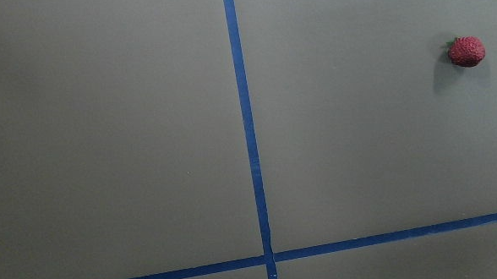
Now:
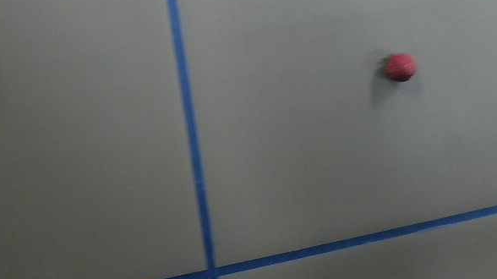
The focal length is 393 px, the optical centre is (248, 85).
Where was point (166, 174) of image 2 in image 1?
[223, 160]
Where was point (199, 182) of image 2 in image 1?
[256, 168]
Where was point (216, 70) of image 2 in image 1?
[273, 56]
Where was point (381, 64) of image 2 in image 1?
[446, 48]
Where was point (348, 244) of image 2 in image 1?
[409, 235]
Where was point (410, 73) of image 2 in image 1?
[479, 58]
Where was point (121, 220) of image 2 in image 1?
[179, 204]
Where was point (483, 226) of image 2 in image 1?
out of view
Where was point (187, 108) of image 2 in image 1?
[243, 94]
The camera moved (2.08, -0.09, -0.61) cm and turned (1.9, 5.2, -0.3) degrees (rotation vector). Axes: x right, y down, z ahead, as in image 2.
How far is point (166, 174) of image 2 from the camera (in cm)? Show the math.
In image 1: (223, 160)
Lens distortion: small
Corrected for the turn = (223, 160) rotated by (-1.9, -5.2, 0.3) degrees = (186, 174)
Disparity in x = 186 - 166 = 20 px
Pixels from centre = 186 - 248 = -62 px
Depth = (focal length * move right - pixels from centre * move ahead) / disparity = (393 * 2.08 - (-62) * (-0.61)) / 20 = (817.44 - 37.82) / 20 = 779.62 / 20 = 39.0 cm
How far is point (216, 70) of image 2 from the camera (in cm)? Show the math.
In image 1: (273, 56)
Lens distortion: small
Corrected for the turn = (273, 56) rotated by (-1.9, -5.2, 0.3) degrees = (237, 69)
Disparity in x = 237 - 216 = 21 px
Pixels from centre = 237 - 248 = -11 px
Depth = (focal length * move right - pixels from centre * move ahead) / disparity = (393 * 2.08 - (-11) * (-0.61)) / 21 = (817.44 - 6.71) / 21 = 810.73 / 21 = 38.6 cm
